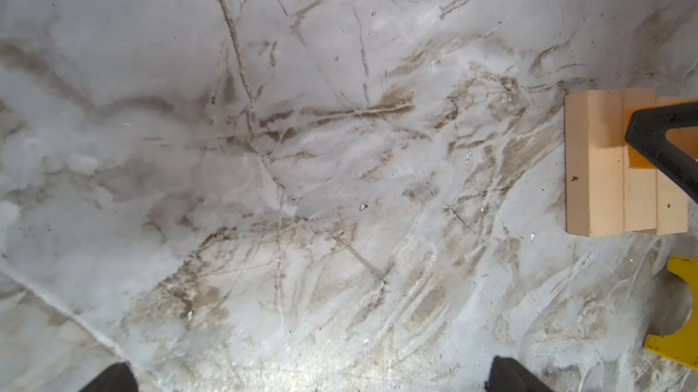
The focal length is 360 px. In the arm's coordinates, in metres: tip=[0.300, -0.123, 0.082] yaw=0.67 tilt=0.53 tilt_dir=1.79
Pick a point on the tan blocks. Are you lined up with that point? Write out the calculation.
Tan blocks: at (605, 176)
Spot straight below the gripper: (270, 298)
Offset right in the image ≈ 0.182 m
Offset up in the image ≈ 0.054 m
Image right, in the arm's axes = (cos(yaw), sin(yaw)) = (cos(0.67), sin(0.67)) = (0.784, 0.621)
Image up, in the arm's axes = (-sin(yaw), cos(yaw)) = (-0.621, 0.784)
Move = offset right × image right + offset up × image up = 0.182 × (0.784, 0.621) + 0.054 × (-0.621, 0.784) = (0.109, 0.155) m
Goal = tip + move = (0.300, -0.123) + (0.109, 0.155) = (0.409, 0.032) m
Length of the move = √(0.109² + 0.155²) = 0.189 m
Lined up (within 0.02 m)? 0.189 ≥ 0.02, so no
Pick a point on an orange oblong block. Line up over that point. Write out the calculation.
Orange oblong block: at (694, 141)
Spot straight below the gripper: (270, 298)
Offset right in the image ≈ 0.204 m
Offset up in the image ≈ 0.071 m
Image right, in the arm's axes = (cos(yaw), sin(yaw)) = (cos(0.67), sin(0.67)) = (0.784, 0.621)
Image up, in the arm's axes = (-sin(yaw), cos(yaw)) = (-0.621, 0.784)
Move = offset right × image right + offset up × image up = 0.204 × (0.784, 0.621) + 0.071 × (-0.621, 0.784) = (0.116, 0.182) m
Goal = tip + move = (0.300, -0.123) + (0.116, 0.182) = (0.416, 0.059) m
Length of the move = √(0.116² + 0.182²) = 0.216 m
Lined up to begin with (within 0.02 m)? 0.216 ≥ 0.02, so no
